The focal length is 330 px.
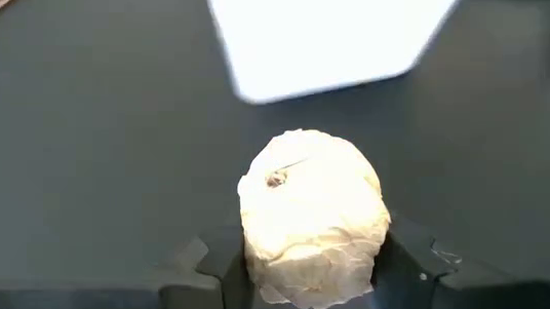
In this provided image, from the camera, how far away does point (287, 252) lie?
0.249ft

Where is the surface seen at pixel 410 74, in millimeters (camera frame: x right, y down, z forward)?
(133, -78, 324)

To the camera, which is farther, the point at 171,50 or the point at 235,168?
the point at 171,50

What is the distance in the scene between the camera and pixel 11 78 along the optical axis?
31.4cm

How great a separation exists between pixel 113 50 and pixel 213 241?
328mm

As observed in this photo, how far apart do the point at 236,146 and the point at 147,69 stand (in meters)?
0.129

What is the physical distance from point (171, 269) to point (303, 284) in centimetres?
3.2

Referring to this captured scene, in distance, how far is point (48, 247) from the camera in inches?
9.07

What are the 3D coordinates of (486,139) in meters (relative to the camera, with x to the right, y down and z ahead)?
(0.182, -0.013, 0.283)

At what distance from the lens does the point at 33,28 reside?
0.353 meters

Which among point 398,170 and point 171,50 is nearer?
point 398,170

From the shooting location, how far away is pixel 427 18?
0.294 metres

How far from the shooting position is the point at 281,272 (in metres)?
0.077

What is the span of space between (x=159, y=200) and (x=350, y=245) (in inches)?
7.99

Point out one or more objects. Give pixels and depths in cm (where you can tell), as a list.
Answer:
- basket [329, 25]
- white garlic-like bulb [314, 215]: 7.8 cm

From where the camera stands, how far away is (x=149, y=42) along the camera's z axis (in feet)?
1.127

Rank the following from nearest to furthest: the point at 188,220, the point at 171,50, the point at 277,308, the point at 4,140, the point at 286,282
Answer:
the point at 286,282, the point at 277,308, the point at 188,220, the point at 4,140, the point at 171,50

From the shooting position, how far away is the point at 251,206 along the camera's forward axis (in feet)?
0.278
